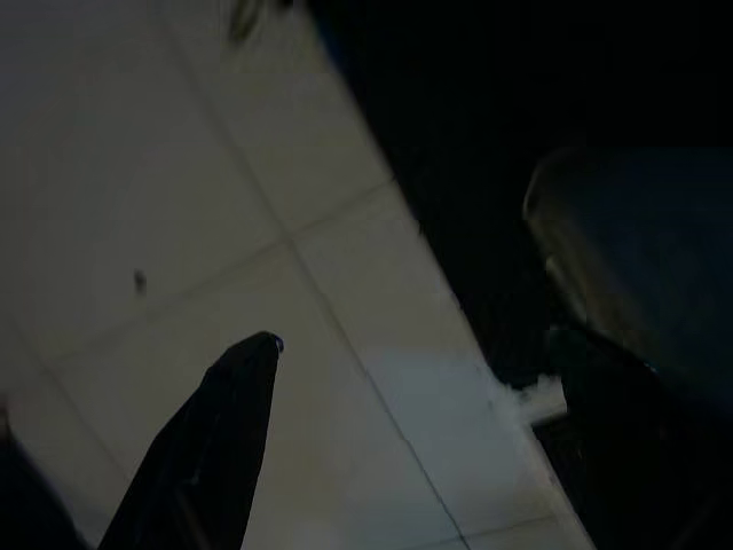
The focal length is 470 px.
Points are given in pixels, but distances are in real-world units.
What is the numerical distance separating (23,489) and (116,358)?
1.234ft

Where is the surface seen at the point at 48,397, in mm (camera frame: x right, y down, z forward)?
(-618, 236, 887)

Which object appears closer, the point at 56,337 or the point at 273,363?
the point at 273,363

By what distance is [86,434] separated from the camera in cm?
89.3

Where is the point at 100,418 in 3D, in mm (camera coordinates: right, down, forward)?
(-513, 275, 877)

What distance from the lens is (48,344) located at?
86.0 centimetres

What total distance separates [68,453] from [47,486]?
10.4 cm

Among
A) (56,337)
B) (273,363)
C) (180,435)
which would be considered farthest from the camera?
(56,337)

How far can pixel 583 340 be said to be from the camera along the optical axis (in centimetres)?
9.8

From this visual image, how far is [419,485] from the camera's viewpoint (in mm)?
818

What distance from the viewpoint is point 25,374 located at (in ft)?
2.895

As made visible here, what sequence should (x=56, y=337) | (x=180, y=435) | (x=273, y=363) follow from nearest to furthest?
1. (x=180, y=435)
2. (x=273, y=363)
3. (x=56, y=337)

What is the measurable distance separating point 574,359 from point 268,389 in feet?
0.216

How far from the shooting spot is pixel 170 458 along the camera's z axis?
70 millimetres

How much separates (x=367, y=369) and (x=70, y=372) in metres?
0.567

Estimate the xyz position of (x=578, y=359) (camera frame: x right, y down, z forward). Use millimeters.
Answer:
(43, 18, 97)

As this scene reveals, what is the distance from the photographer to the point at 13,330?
0.864 m

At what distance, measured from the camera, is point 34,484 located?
3.078 ft

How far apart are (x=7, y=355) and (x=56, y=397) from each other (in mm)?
120

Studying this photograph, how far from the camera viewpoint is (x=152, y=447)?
7.3 cm

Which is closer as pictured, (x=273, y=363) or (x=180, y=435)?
(x=180, y=435)

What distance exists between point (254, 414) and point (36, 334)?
0.978 metres
